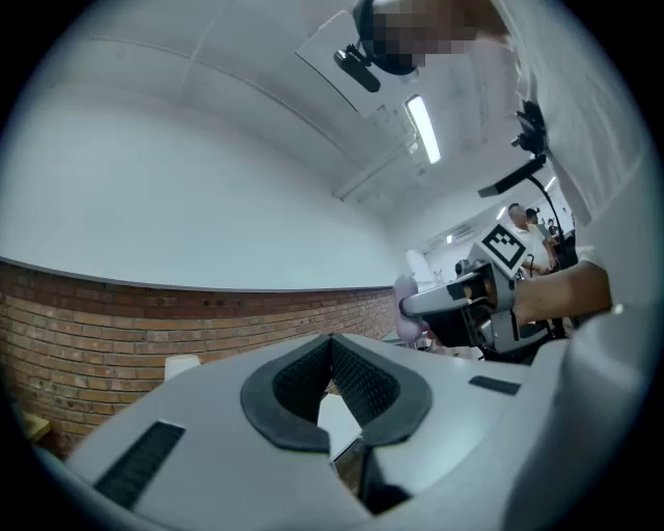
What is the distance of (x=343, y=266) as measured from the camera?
63.83 inches

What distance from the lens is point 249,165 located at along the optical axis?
117.6cm

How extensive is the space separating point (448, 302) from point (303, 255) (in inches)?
45.76

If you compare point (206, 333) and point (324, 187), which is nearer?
point (206, 333)

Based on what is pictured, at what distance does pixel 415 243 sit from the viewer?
3.061 m

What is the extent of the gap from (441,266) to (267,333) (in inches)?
291.60

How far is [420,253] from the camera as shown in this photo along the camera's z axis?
6.245 metres

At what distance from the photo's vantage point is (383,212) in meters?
3.383

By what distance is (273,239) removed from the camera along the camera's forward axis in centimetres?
109.2

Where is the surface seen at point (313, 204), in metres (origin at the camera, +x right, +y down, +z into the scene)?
(-0.194, -0.656, 1.677)

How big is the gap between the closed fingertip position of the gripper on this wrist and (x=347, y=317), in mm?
1515

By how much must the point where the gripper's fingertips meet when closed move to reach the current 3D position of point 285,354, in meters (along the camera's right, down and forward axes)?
(-0.034, -0.001, -0.029)

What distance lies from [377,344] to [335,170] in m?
2.627

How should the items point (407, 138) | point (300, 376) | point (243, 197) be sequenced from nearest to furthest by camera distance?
point (300, 376), point (243, 197), point (407, 138)

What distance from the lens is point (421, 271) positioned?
5493 millimetres

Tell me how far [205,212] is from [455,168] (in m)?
4.080

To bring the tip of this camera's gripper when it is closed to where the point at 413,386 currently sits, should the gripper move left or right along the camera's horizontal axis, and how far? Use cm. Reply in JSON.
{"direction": "right", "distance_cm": 2.6}

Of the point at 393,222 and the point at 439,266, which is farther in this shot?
the point at 439,266

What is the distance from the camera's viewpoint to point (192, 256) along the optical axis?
64.3 centimetres

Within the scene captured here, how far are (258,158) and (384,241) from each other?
8.335 ft

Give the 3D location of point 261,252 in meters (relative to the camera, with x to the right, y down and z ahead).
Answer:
(-0.454, -0.073, 0.977)

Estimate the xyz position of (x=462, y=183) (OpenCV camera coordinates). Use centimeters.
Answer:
(263.1, -162.3, 239.8)

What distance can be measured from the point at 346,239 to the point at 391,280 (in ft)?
3.794

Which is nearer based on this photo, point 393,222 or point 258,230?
point 258,230

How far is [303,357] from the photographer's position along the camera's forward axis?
0.263 feet

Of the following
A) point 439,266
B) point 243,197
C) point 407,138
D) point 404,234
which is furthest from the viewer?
point 439,266

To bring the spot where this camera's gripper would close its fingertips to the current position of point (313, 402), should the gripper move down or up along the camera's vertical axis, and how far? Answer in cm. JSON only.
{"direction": "down", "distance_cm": 3.7}
